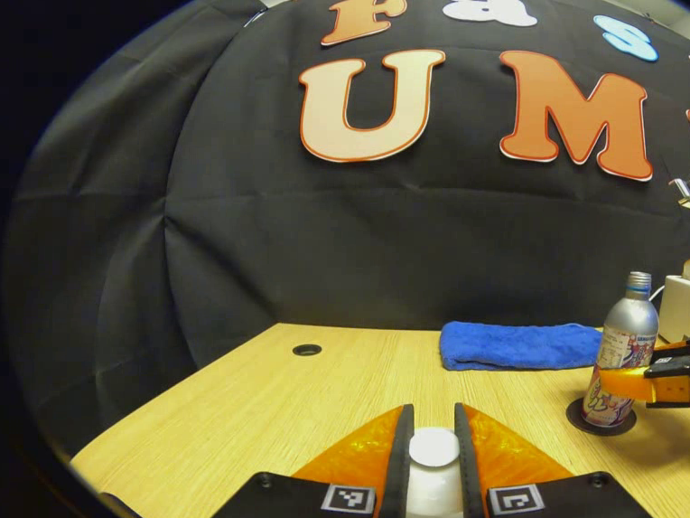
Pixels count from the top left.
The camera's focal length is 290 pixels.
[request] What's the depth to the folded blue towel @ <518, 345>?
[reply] ~0.406 metres.
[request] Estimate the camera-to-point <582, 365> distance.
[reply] ~0.320 metres.
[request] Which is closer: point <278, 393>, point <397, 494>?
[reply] Point <397, 494>.
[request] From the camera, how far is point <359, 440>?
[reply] ~0.099 metres.
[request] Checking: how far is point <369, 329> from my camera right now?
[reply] ~0.636 metres.
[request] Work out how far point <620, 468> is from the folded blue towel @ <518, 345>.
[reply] ~0.317 metres.
